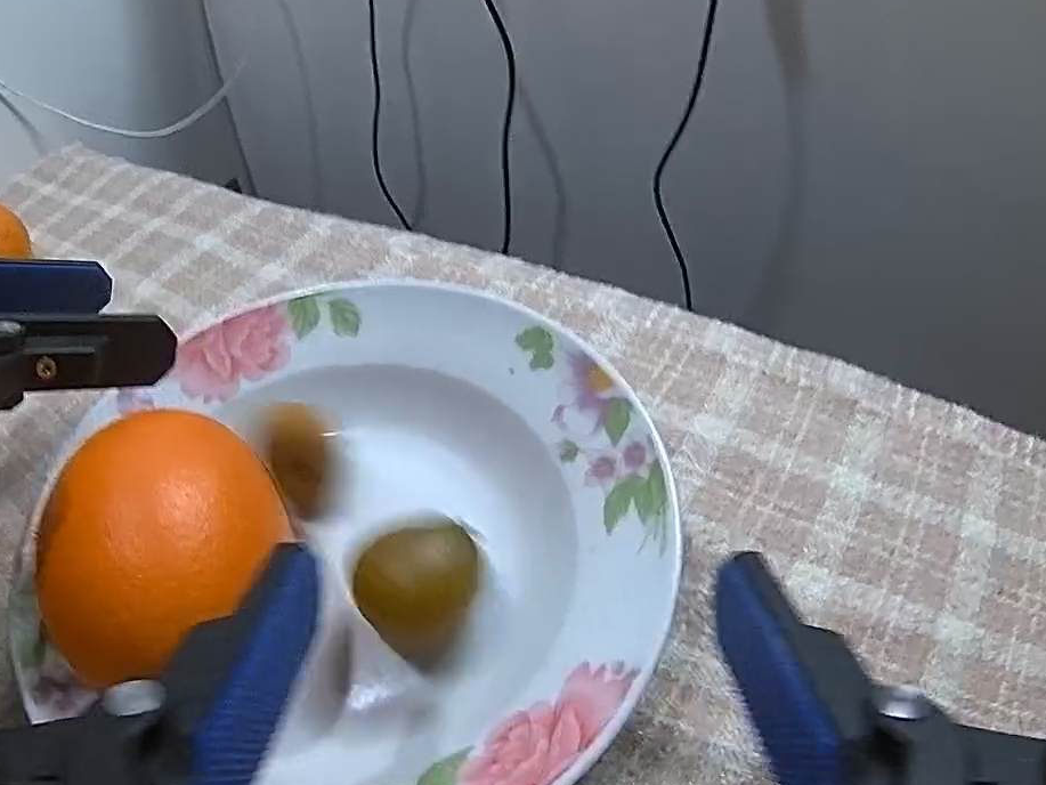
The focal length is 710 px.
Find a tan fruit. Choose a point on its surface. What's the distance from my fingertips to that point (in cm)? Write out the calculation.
Where the fingertips would meet: at (517, 573), depth ≈ 12.9 cm
Tan fruit: at (297, 452), depth ≈ 18.4 cm
Ahead = object depth − fingertip depth = 18.4 − 12.9 = 5.5 cm
Right of the fingertips ≈ -5.9 cm
Down from the fingertips ≈ -1.7 cm
Total distance = √(ahead² + right² + down²) = √(5.5² + (-5.9)² + (-1.7)²) = 8.2 cm
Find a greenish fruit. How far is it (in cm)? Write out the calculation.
Location: (416, 583)
Edge pixels: (381, 533), (462, 629)
Size in the image = √((462 − 381)² + (629 − 533)²) = 126 px
Real size ≈ 3.0 cm
Depth = focal length × real size ÷ size in the image = 710 × 3.0 ÷ 126 = 16.9 cm
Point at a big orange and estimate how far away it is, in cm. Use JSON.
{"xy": [160, 543], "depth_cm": 12.4}
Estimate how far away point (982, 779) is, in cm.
5.7
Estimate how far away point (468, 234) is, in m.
0.543
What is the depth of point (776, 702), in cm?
8.2
